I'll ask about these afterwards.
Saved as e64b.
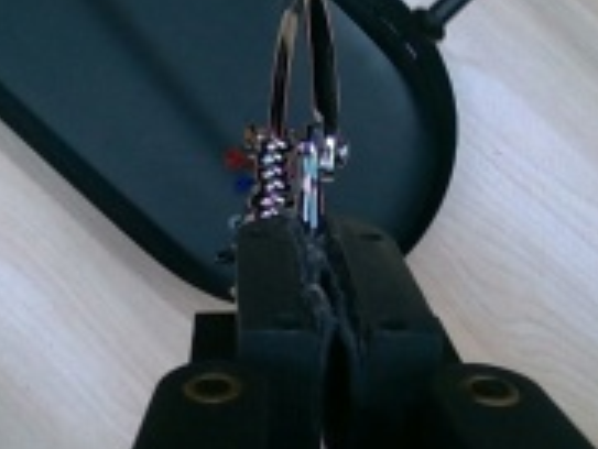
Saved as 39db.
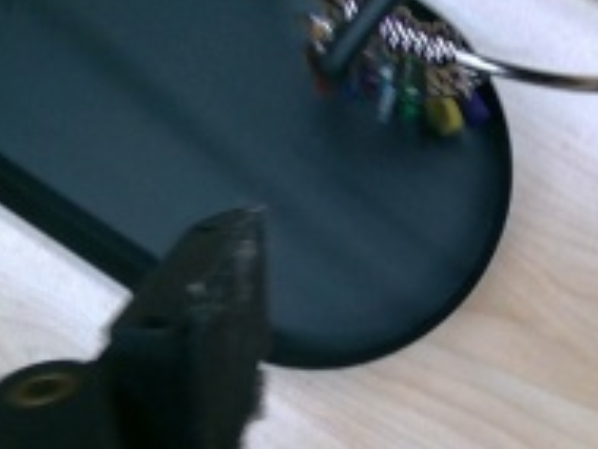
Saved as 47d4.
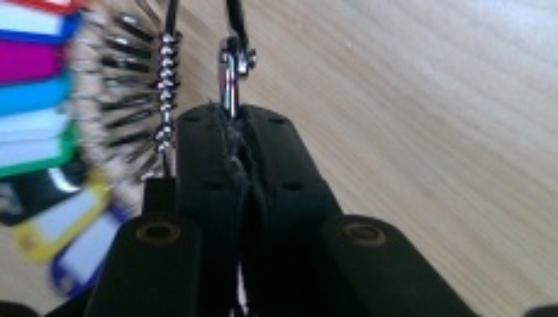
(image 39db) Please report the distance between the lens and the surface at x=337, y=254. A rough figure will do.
29cm
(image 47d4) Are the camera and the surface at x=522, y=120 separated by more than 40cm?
no
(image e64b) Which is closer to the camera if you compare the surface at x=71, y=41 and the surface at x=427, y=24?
the surface at x=427, y=24
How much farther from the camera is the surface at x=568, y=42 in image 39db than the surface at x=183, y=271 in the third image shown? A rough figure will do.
21cm
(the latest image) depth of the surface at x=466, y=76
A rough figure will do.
21cm
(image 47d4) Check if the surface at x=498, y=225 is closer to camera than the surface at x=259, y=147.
no
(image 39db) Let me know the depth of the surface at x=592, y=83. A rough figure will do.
27cm
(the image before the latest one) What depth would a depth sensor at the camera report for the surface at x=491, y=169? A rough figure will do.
28cm
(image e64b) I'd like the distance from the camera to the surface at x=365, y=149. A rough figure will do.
34cm
